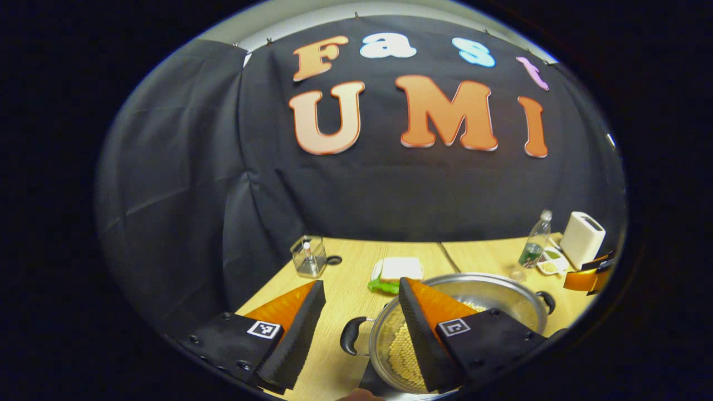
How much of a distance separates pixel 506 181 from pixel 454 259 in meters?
0.370

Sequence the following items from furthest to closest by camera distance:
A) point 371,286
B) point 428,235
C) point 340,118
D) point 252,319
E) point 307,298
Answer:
1. point 428,235
2. point 340,118
3. point 371,286
4. point 307,298
5. point 252,319

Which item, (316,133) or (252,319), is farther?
(316,133)

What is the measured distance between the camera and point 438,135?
1.565ft

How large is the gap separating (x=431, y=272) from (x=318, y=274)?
32.1cm

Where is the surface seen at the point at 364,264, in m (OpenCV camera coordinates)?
(0.023, 0.214, 0.501)

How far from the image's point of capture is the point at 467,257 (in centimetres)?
47.8

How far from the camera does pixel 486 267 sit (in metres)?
0.411

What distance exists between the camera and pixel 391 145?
536mm

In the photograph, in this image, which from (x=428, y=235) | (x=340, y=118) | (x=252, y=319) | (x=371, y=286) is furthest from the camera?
(x=428, y=235)

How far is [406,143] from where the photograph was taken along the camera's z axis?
51.8cm

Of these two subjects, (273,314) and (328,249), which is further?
(328,249)

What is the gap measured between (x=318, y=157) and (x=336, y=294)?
51.3cm

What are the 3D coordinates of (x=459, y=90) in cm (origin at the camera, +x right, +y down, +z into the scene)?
(33.7, -41.3, 38.6)

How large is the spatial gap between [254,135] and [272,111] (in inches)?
5.77

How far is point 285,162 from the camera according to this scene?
667 mm

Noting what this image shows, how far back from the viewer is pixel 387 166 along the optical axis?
22.28 inches

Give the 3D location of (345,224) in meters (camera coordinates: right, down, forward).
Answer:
(-0.043, 0.103, 0.705)

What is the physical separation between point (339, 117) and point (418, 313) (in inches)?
24.39

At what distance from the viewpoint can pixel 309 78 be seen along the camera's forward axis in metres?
0.502

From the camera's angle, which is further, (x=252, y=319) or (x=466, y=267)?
(x=466, y=267)

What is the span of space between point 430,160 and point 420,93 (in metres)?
0.259

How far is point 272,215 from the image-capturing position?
71.3cm
